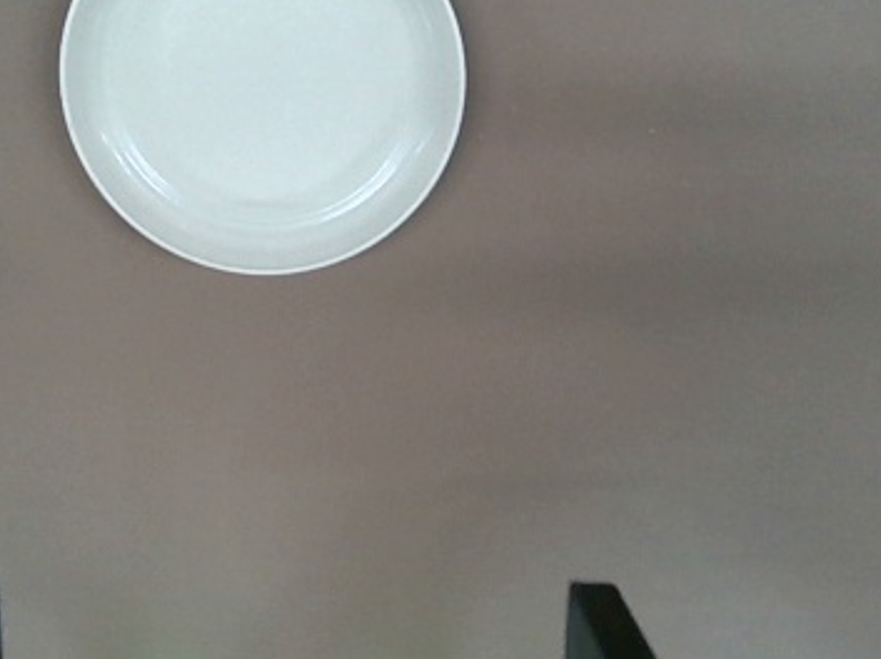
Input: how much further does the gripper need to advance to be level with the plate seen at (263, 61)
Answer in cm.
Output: 34.1
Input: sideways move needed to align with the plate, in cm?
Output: left: 3.3
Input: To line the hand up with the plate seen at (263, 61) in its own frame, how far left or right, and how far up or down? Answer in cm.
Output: left: 3.3 / up: 11.7
